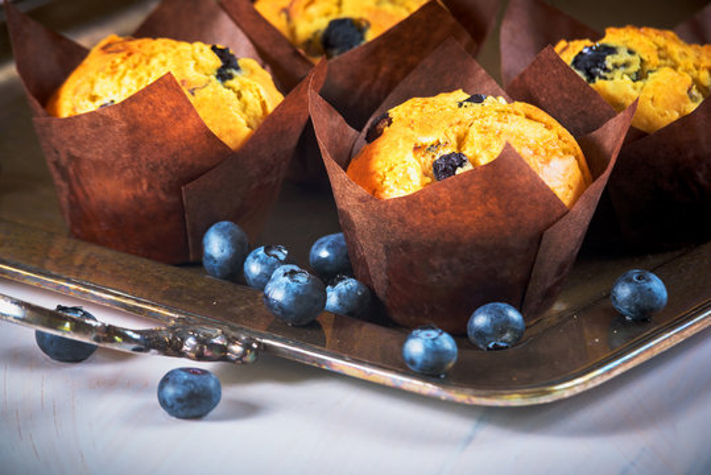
Query: what depth is the brown paper muffin wrapper @ x=463, y=211 at
Result: 33.8 centimetres
Query: What's the length of the vector from the blueberry muffin @ x=463, y=145 to the loose blueberry @ x=189, y=392?
Result: 10.0 centimetres
Query: open gripper how much for the loose blueberry @ x=189, y=392?
Result: 1.5 centimetres
Query: What's the actual width across the brown paper muffin wrapper @ x=463, y=211?
Result: 7.7 centimetres
